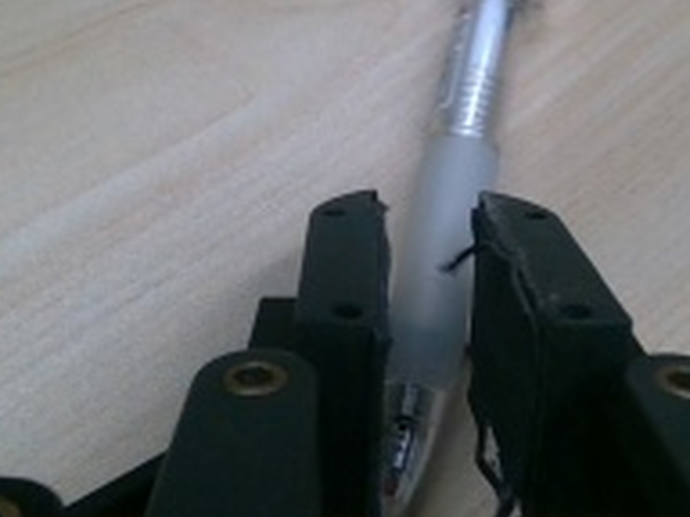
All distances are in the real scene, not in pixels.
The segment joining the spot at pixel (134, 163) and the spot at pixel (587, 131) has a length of 7.6 cm.
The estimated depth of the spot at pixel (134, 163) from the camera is 12.5 cm.
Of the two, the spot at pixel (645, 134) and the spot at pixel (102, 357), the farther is the spot at pixel (645, 134).
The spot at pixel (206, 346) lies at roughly 11.3 cm from the camera.
